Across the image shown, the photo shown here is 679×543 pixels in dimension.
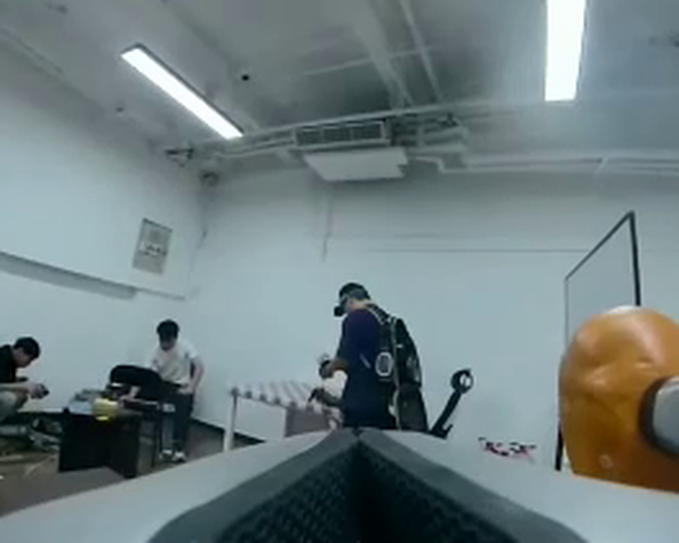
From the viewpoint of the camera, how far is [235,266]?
4.914 metres

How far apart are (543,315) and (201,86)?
4.118 metres

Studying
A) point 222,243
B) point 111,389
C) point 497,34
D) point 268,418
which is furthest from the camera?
point 222,243

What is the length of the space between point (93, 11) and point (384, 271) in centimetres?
376.6

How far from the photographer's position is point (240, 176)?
521.2cm

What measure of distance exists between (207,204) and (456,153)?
355.4cm

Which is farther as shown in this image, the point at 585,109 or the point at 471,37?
the point at 585,109

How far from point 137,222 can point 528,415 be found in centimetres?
468.8

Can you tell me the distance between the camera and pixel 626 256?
1279 mm

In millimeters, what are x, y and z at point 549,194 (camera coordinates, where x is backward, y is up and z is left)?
(-3599, 763, -2138)

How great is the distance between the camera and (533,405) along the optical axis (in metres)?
3.284

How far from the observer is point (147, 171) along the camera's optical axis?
4.419 m

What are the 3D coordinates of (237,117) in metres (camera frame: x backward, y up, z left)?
(-4.109, 1.732, 1.162)

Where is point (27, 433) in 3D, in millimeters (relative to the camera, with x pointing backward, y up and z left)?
(-2688, -1406, 2610)

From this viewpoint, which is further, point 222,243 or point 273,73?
point 222,243

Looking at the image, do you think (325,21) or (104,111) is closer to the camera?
(325,21)

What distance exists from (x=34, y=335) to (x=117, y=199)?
172.2 centimetres

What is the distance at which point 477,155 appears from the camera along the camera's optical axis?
129.87 inches

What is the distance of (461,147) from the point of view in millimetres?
3338

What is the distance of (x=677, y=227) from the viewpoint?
3.007 meters

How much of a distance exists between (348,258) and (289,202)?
44.84 inches

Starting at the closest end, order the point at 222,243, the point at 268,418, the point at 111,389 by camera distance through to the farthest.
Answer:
the point at 111,389, the point at 268,418, the point at 222,243

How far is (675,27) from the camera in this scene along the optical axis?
217.1 centimetres
